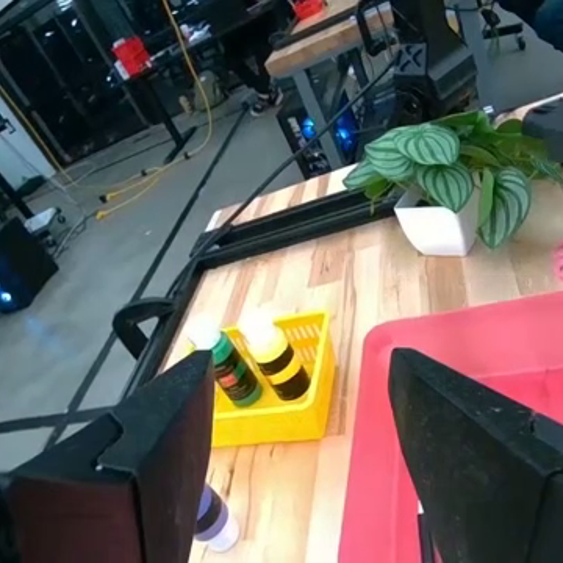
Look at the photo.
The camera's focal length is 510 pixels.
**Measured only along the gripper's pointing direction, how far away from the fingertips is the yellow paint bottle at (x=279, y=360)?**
approx. 11.3in

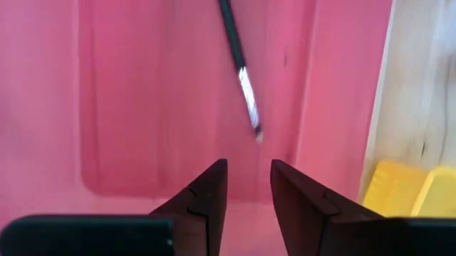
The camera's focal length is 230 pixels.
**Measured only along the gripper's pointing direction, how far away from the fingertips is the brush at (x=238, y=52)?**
approx. 3.2in

